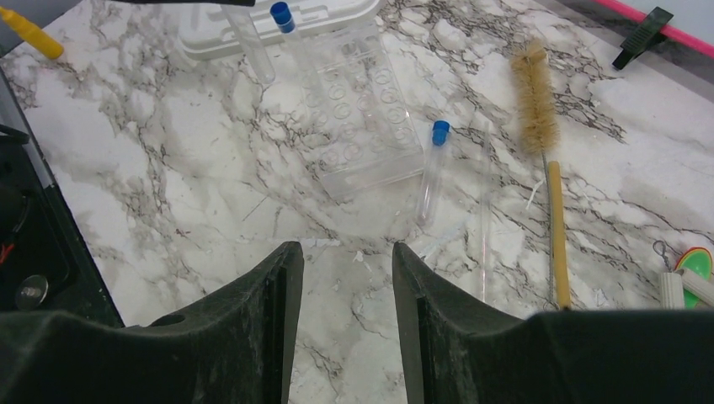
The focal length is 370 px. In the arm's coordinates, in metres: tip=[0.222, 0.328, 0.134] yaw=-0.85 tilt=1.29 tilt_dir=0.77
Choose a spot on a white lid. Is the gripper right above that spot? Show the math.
White lid: pixel (206, 37)
Where the gripper would land: (381, 298)
Offset right in the image ≈ -0.162 m
Offset up in the image ≈ 0.255 m
Image right, in the arm's axes = (cos(yaw), sin(yaw)) = (cos(-0.85), sin(-0.85)) = (0.660, -0.751)
Image up, in the arm's axes = (-sin(yaw), cos(yaw)) = (0.751, 0.660)
Move = offset right × image right + offset up × image up = -0.162 × (0.660, -0.751) + 0.255 × (0.751, 0.660) = (0.085, 0.290) m
New position = tip + move = (0.222, 0.328) + (0.085, 0.290) = (0.307, 0.618) m
Distance to move = √(0.085² + 0.290²) = 0.302 m
Lined up (within 0.02 m)? 0.302 ≥ 0.02, so no
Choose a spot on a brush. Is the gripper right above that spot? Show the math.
Brush: pixel (539, 134)
Where the gripper would land: (381, 298)
Offset right in the image ≈ 0.119 m
Offset up in the image ≈ 0.105 m
Image right, in the arm's axes = (cos(yaw), sin(yaw)) = (cos(-0.85), sin(-0.85)) = (0.660, -0.751)
Image up, in the arm's axes = (-sin(yaw), cos(yaw)) = (0.751, 0.660)
Move = offset right × image right + offset up × image up = 0.119 × (0.660, -0.751) + 0.105 × (0.751, 0.660) = (0.157, -0.020) m
New position = tip + move = (0.222, 0.328) + (0.157, -0.020) = (0.379, 0.308) m
Distance to move = √(0.157² + (-0.020)²) = 0.158 m
Lined up (within 0.02 m)? 0.158 ≥ 0.02, so no
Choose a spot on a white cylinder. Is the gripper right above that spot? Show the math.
White cylinder: pixel (670, 279)
Where the gripper would land: (381, 298)
Offset right in the image ≈ 0.170 m
Offset up in the image ≈ 0.000 m
Image right, in the arm's axes = (cos(yaw), sin(yaw)) = (cos(-0.85), sin(-0.85)) = (0.660, -0.751)
Image up, in the arm's axes = (-sin(yaw), cos(yaw)) = (0.751, 0.660)
Move = offset right × image right + offset up × image up = 0.170 × (0.660, -0.751) + 0.000 × (0.751, 0.660) = (0.112, -0.128) m
New position = tip + move = (0.222, 0.328) + (0.112, -0.128) = (0.334, 0.200) m
Distance to move = √(0.112² + (-0.128)²) = 0.170 m
Lined up (within 0.02 m)? 0.170 ≥ 0.02, so no
